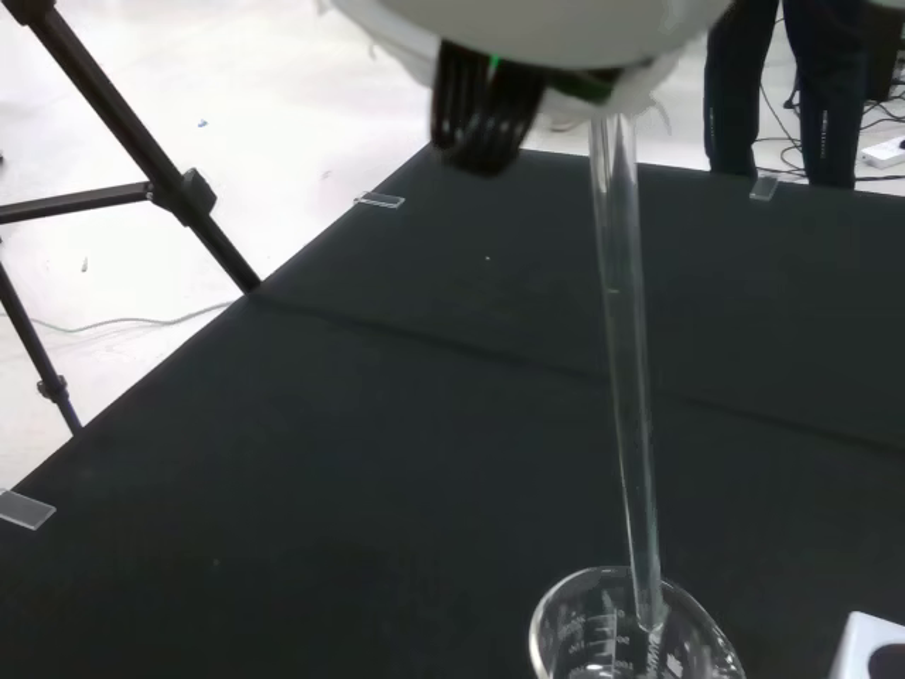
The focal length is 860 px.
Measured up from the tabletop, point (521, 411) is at 0.0 cm.
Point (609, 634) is 6.1 cm above the tabletop.
